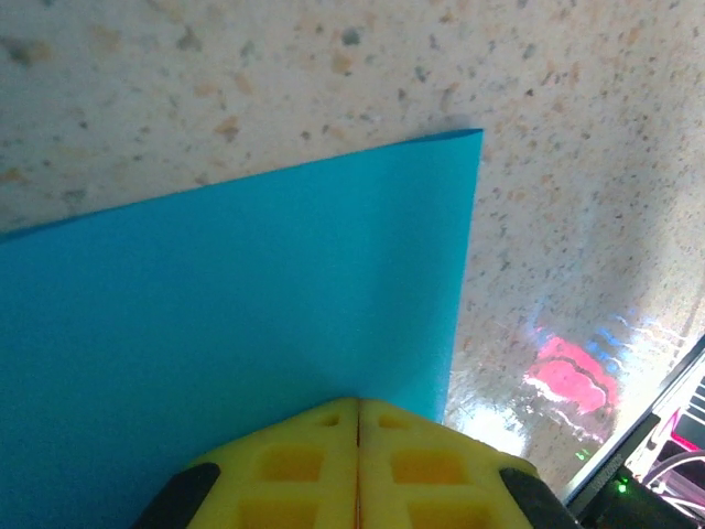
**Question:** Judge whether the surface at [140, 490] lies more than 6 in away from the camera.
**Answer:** No

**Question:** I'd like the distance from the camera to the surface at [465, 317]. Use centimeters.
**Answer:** 10.8 cm

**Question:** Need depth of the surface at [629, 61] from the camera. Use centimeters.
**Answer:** 10.6 cm

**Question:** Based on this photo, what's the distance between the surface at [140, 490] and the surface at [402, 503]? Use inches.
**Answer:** 1.6 in

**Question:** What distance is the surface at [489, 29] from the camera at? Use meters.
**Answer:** 0.072 m

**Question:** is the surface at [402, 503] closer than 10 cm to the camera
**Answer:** Yes

